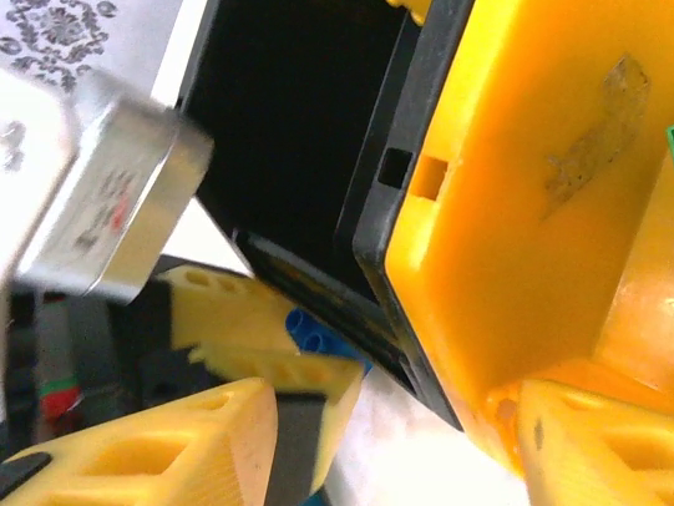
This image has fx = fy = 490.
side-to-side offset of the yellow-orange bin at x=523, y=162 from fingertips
2.3 cm right
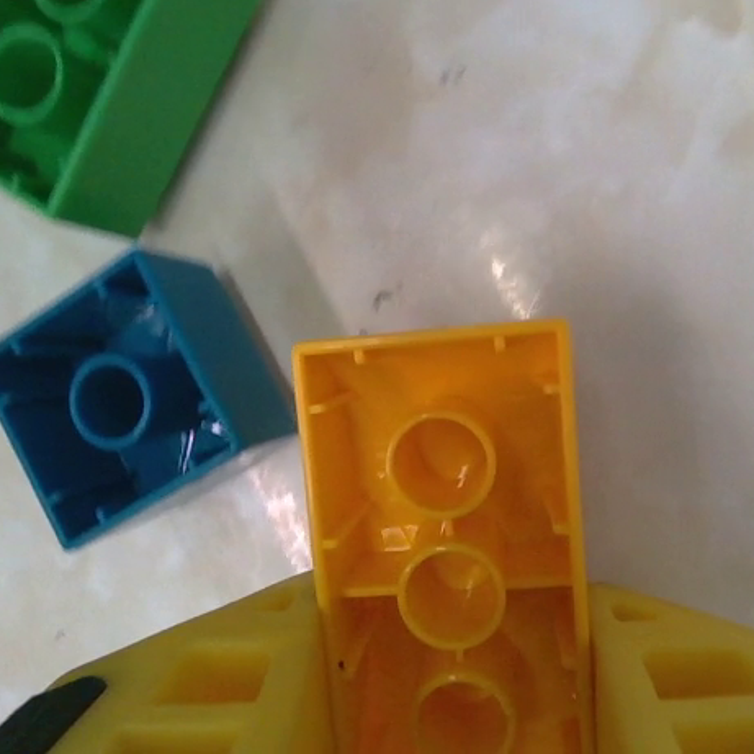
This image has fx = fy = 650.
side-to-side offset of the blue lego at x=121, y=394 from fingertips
5.0 cm left
